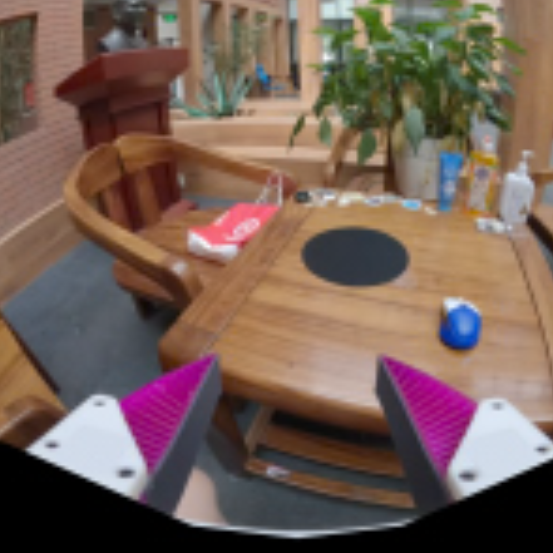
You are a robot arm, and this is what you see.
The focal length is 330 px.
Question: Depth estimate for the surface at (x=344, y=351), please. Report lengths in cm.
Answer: approximately 45.3cm

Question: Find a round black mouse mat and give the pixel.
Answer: (x=355, y=257)

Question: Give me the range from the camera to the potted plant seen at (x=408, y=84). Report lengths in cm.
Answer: approximately 96.9cm

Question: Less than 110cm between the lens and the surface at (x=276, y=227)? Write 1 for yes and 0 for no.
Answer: 1

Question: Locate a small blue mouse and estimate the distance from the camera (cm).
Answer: (x=460, y=321), 42.0cm

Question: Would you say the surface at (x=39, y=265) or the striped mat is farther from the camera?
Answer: The camera can't see the striped mat from here.

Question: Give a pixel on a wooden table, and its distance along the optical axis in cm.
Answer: (x=329, y=340), 47.2cm

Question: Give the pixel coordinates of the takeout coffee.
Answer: I don't see any takeout coffee in this image.

